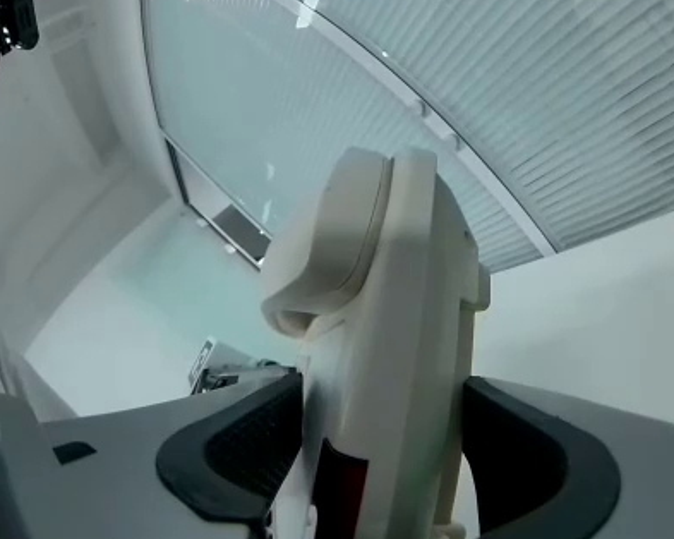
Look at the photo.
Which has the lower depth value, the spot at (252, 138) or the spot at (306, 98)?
the spot at (306, 98)
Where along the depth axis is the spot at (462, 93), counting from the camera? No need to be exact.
0.37 m
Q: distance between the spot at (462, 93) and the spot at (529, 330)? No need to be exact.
0.45 m
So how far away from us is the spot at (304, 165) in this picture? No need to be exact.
0.78 m
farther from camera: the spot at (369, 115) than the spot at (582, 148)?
yes
